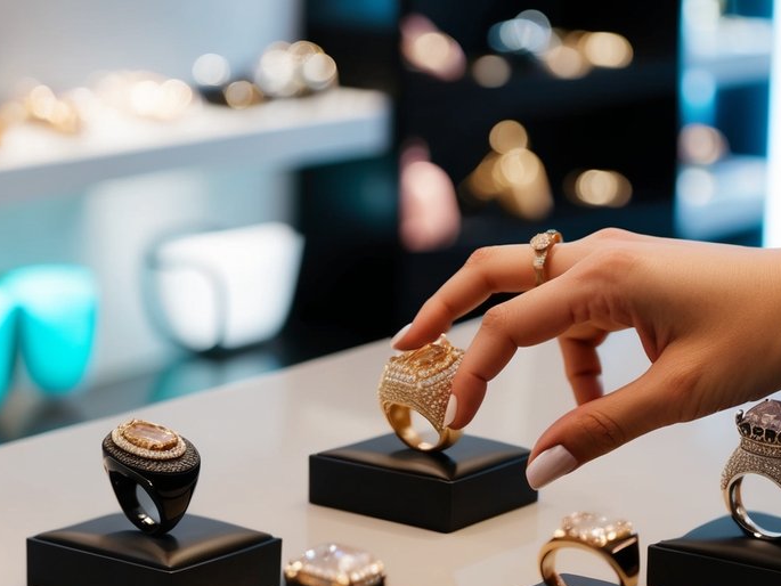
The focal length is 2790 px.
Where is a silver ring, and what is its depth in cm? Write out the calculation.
Pixel: (777, 463)
Edges: (774, 398), (780, 540)
Size in the image = sqrt((780 - 774)**2 + (540 - 398)**2) = 142 px
Real size ~ 4.1 cm
Depth = focal length * real size / size in the image = 2790 * 4.1 / 142 = 80.6 cm
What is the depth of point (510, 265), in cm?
89.8
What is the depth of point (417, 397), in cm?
88.5
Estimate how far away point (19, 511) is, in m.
0.889
